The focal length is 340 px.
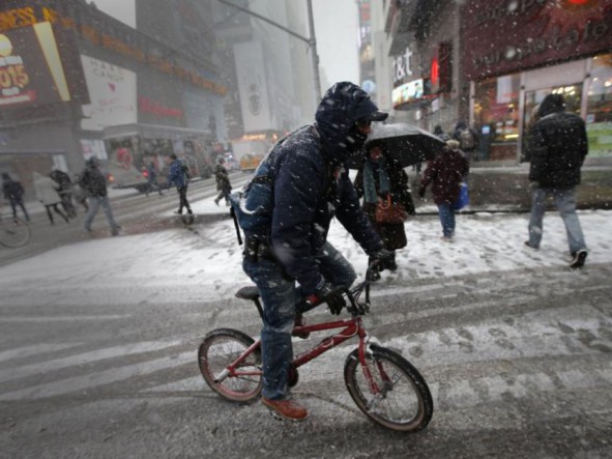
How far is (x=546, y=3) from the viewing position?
42.1 feet

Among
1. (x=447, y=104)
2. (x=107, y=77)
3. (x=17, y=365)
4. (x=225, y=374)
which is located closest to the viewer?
(x=225, y=374)

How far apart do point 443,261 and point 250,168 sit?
91.4 feet

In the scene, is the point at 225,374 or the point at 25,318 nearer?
the point at 225,374

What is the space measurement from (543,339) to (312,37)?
1320cm

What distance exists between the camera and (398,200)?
453 centimetres

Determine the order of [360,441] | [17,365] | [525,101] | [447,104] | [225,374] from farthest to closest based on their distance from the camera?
[447,104], [525,101], [17,365], [225,374], [360,441]

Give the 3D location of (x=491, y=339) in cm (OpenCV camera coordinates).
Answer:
(181, 107, 325)

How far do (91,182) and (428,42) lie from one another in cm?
2161

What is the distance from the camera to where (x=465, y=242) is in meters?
5.90

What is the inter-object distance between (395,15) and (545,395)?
32.6 meters

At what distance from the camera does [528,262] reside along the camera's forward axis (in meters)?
4.87

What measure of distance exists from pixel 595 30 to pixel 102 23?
130 ft

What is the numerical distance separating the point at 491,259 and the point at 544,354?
237 cm

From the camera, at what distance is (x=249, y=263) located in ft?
7.42

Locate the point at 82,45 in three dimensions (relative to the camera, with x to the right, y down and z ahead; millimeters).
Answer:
(-19809, -16336, 30027)

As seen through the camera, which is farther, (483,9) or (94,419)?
(483,9)

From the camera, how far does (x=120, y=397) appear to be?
303 centimetres

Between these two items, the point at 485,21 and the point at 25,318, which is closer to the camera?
the point at 25,318

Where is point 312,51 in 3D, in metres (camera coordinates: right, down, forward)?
(0.25, -6.81, 12.85)

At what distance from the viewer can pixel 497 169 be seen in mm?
14849

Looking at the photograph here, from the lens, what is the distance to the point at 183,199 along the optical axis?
11062 millimetres
